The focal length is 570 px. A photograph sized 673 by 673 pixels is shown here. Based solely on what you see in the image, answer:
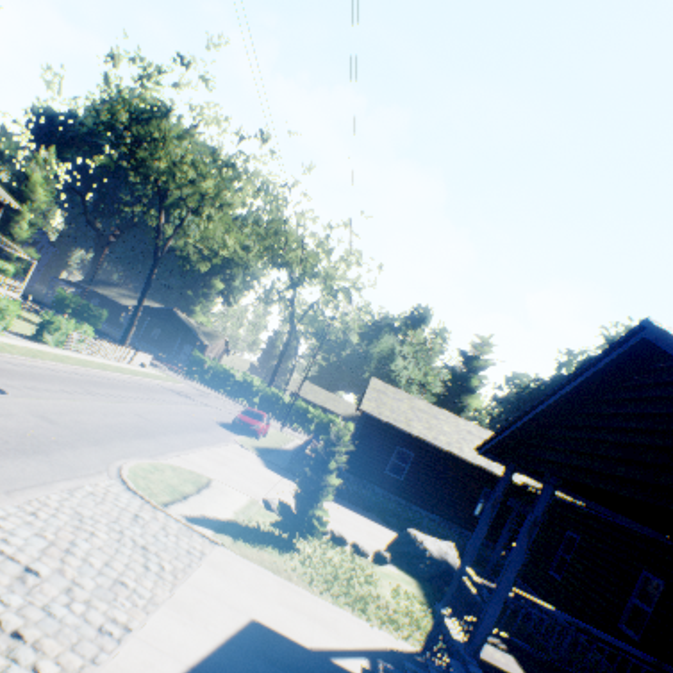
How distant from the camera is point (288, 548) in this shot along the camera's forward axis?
1485cm

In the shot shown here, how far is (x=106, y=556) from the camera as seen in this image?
354 inches

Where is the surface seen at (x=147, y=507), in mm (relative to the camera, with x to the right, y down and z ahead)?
(-4345, 3933, 12404)

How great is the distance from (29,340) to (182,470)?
749 inches

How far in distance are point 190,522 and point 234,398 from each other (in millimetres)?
50710

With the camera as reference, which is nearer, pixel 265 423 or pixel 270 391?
pixel 265 423

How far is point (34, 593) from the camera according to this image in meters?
6.90

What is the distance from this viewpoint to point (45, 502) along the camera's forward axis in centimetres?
997

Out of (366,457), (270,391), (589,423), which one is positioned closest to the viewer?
(589,423)

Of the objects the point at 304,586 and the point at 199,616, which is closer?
the point at 199,616

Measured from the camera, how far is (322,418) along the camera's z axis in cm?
6335

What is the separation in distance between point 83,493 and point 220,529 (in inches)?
138

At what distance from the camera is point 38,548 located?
804 cm

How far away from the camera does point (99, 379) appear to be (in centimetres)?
2897

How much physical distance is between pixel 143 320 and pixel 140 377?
41.5 meters

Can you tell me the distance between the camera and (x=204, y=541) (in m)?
12.2

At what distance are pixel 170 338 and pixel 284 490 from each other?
57954mm

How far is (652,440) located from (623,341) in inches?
58.6

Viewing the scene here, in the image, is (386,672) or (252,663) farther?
(386,672)

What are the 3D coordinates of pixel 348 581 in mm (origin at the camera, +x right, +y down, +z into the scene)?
(273, 6374, 14495)

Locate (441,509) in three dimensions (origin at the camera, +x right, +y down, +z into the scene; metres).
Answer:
(5.45, 9.32, 30.54)

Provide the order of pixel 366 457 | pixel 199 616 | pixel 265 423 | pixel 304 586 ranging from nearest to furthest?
pixel 199 616 < pixel 304 586 < pixel 366 457 < pixel 265 423

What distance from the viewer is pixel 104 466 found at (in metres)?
14.0
